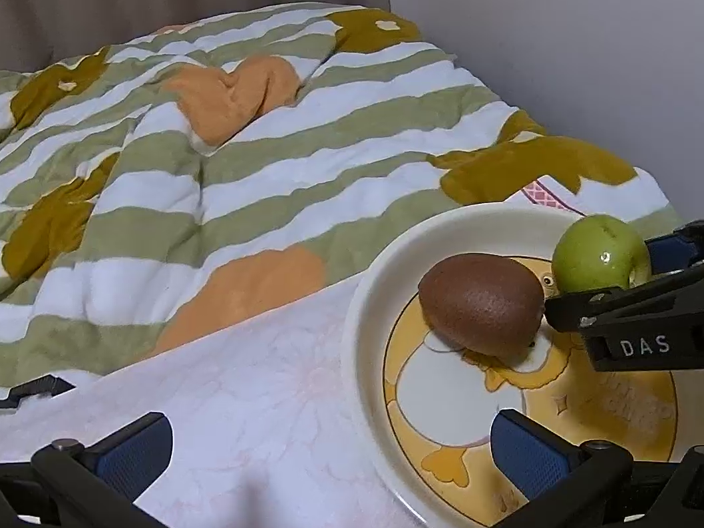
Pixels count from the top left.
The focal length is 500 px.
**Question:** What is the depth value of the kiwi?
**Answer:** It's about 22 cm away.

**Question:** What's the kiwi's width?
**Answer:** Close to 6 cm.

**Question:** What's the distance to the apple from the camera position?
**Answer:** The depth is 21 cm.

